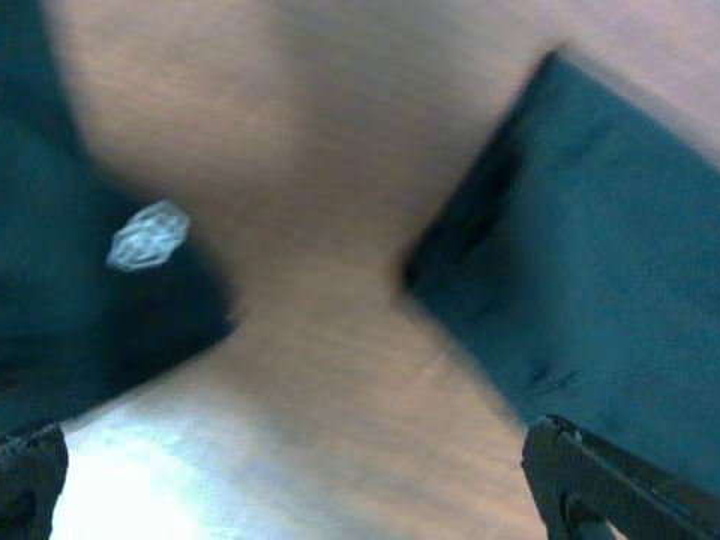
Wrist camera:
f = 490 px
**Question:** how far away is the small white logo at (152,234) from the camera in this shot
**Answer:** Roughly 15.7 cm.

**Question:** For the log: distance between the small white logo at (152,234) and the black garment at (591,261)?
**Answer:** That's roughly 16.7 cm.

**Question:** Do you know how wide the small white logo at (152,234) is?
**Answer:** That'd be about 1.7 cm.

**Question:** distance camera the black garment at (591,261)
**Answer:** About 19.2 cm from the camera.

